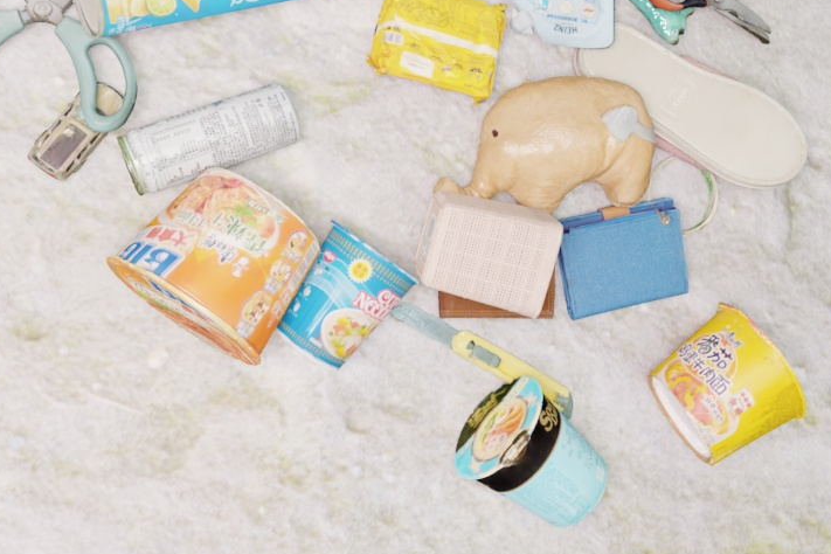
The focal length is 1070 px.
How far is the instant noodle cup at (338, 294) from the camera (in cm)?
96.4
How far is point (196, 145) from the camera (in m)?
0.91
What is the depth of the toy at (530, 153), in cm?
105.0
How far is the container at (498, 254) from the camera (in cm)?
98.2
